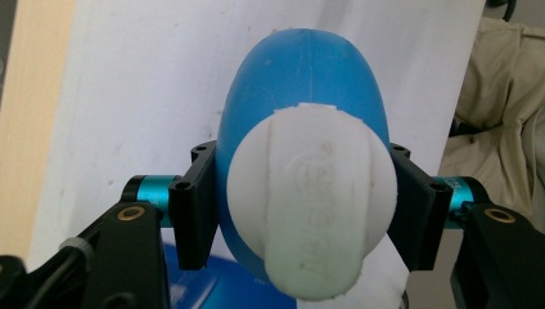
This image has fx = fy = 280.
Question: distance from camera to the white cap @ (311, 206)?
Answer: About 0.056 meters.

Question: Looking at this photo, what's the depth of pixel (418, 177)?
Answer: About 0.083 meters.

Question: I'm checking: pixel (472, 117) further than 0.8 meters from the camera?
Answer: No.

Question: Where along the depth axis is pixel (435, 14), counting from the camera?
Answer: About 0.342 meters.

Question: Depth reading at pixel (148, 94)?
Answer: About 0.359 meters.

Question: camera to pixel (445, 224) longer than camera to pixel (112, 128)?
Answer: No.

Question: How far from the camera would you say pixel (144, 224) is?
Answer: About 0.067 meters.

